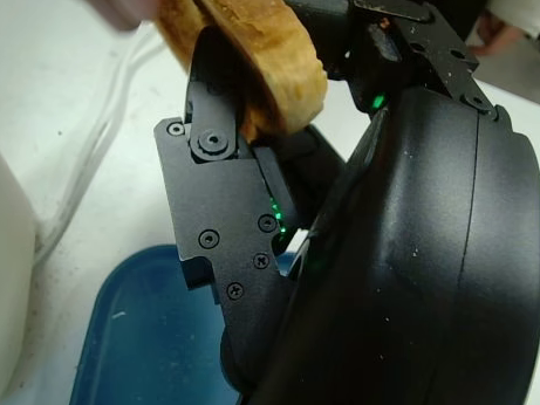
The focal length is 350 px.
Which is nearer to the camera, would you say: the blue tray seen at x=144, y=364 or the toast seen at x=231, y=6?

The toast.

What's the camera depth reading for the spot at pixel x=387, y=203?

Approximately 0.060 meters.

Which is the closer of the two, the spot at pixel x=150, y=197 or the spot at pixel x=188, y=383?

The spot at pixel x=188, y=383.

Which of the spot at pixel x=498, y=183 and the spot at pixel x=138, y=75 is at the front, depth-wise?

The spot at pixel x=498, y=183.

